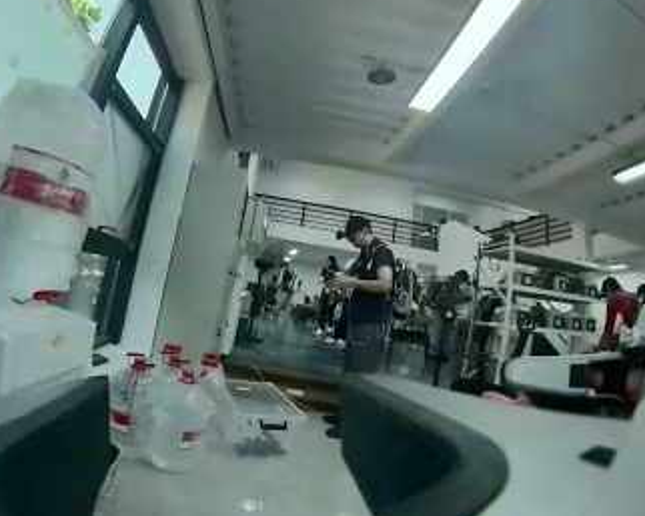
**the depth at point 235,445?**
Maybe 1.7 m.

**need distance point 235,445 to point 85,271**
Close to 1.5 m.

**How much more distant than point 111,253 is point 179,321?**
by 0.3 m

